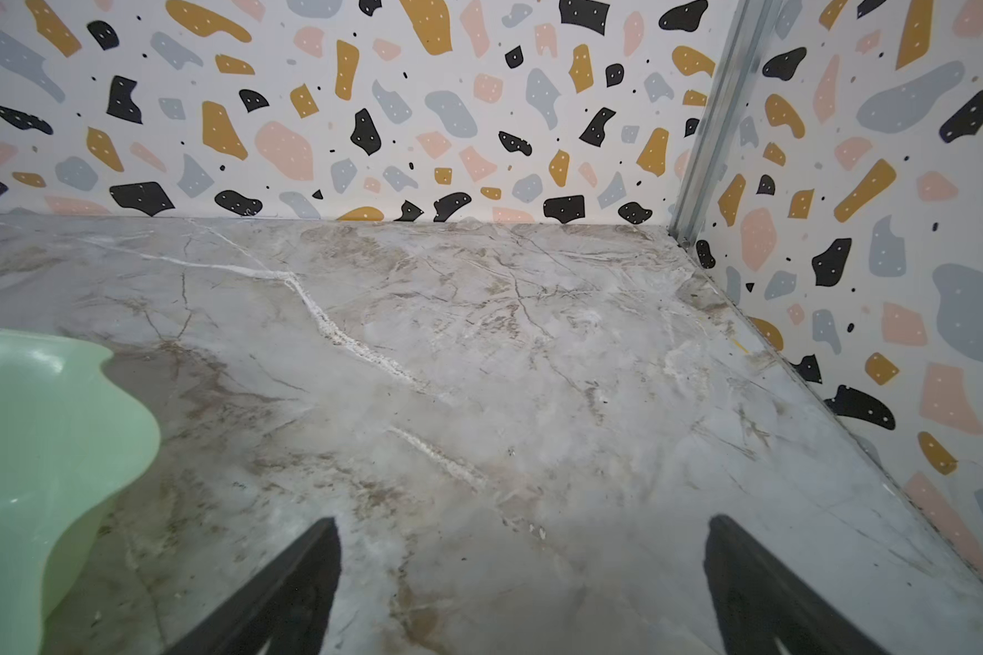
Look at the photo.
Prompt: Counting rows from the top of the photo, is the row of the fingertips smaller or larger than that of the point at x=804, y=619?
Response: The row number is smaller for the fingertips.

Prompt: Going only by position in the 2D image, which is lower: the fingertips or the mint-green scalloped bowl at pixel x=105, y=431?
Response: In the 2D image, the fingertips appear lower than the mint-green scalloped bowl at pixel x=105, y=431.

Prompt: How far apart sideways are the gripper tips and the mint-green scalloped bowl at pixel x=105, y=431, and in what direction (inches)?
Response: Should be 6.3 inches left.

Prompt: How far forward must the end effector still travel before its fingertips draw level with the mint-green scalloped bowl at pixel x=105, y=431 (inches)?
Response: Roughly 2.0 inches.

